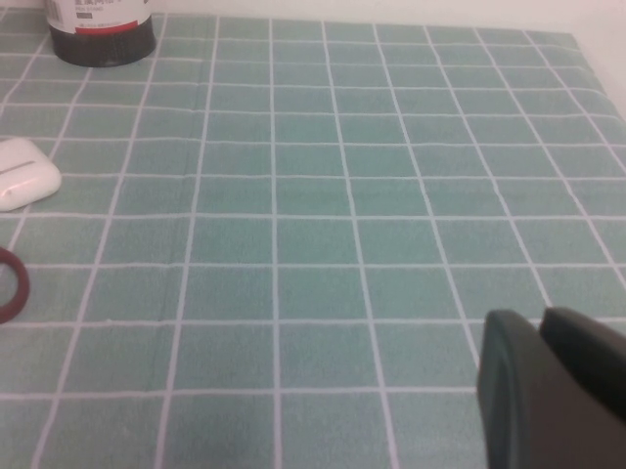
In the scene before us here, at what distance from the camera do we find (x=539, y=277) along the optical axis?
0.324 meters

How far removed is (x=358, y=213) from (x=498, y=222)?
84 millimetres

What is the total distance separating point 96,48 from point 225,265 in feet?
0.802

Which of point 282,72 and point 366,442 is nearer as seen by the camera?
point 366,442

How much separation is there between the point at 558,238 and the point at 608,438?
0.987 feet

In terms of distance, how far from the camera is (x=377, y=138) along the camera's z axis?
413mm

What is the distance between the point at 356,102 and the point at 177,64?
146mm

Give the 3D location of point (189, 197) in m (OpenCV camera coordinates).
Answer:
(-0.069, -0.026, 0.354)

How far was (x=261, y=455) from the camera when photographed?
24.0 centimetres

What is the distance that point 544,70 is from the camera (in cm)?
50.3

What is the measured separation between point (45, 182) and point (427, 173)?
234 mm

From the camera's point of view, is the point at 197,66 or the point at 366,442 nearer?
the point at 366,442

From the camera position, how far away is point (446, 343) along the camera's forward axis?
28.7 cm

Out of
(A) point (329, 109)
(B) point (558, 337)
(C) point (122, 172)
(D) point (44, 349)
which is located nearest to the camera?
(B) point (558, 337)

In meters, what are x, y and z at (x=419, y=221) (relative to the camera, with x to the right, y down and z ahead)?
(0.068, -0.012, 0.352)

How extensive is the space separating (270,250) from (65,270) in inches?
4.21

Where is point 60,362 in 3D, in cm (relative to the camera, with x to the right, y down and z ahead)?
(-11.0, 5.4, 26.6)

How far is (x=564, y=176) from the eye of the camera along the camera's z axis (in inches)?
15.54

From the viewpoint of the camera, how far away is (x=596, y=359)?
9.3cm

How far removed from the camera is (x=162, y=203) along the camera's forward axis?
34.8 centimetres

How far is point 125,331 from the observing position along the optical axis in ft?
0.919

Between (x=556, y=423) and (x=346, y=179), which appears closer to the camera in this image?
(x=556, y=423)

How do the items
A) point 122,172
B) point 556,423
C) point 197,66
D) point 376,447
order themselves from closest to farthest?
point 556,423 < point 376,447 < point 122,172 < point 197,66
